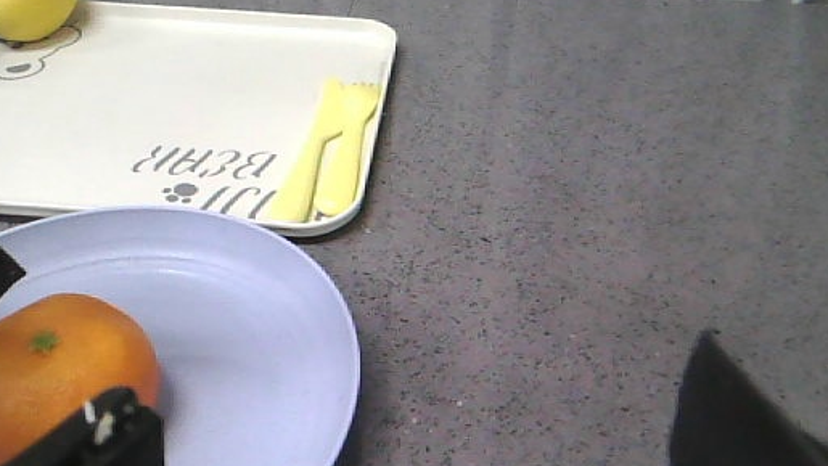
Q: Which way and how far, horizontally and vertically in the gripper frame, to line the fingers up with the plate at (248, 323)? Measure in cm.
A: Go 7.6 cm left and 10.9 cm down.
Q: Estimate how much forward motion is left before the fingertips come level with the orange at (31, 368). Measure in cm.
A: About 15.3 cm, forward only.
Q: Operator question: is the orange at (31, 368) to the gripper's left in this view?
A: yes
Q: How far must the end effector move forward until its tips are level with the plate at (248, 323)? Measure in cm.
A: That'd be 24.2 cm.
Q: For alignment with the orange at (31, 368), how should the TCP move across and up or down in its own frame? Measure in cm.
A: Move 13.6 cm left and 8.1 cm down.
